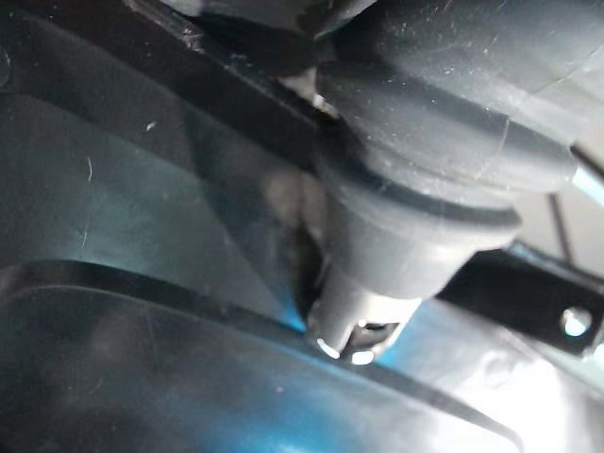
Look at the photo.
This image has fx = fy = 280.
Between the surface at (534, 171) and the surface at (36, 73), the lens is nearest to the surface at (534, 171).
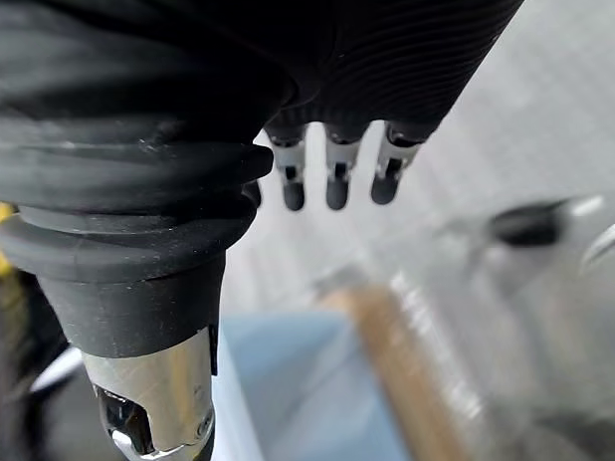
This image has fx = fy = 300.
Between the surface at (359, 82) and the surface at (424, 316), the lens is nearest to the surface at (359, 82).
